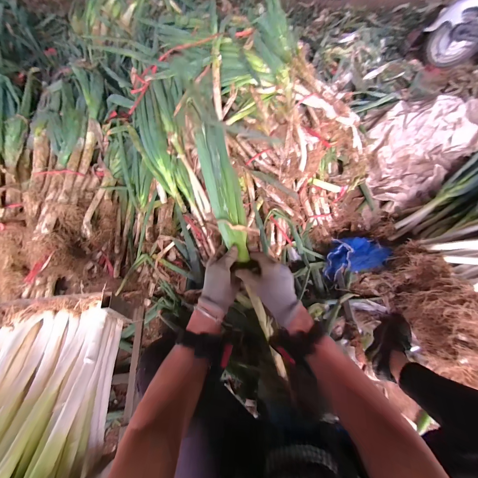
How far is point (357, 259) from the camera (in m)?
0.825
